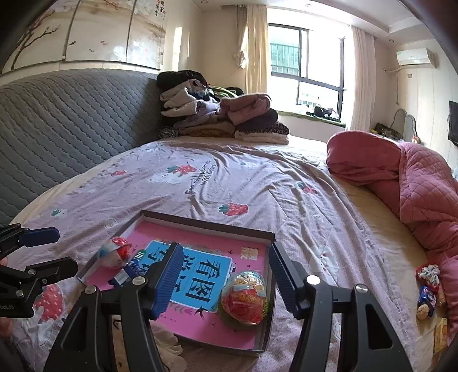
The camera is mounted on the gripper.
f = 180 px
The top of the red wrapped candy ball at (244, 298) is 0.067 m above the bed.
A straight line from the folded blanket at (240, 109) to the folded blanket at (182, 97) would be 0.444 m long.
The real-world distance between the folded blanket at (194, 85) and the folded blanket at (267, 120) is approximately 0.667 m.
